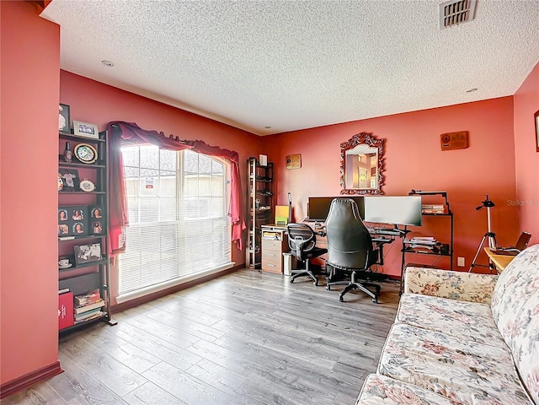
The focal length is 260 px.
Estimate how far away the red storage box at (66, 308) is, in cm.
229.9
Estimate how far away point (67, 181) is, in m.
2.434
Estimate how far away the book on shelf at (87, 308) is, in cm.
247.6
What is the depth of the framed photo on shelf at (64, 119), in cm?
236.5
